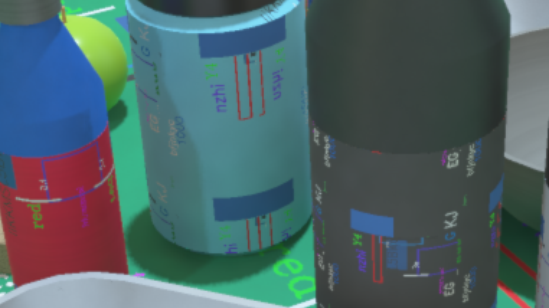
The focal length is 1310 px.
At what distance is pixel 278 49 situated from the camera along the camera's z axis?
62.9 centimetres

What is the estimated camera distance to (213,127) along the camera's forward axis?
0.637 m

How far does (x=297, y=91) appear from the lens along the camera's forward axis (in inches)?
25.71

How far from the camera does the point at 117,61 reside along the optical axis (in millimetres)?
791

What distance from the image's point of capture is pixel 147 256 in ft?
2.255
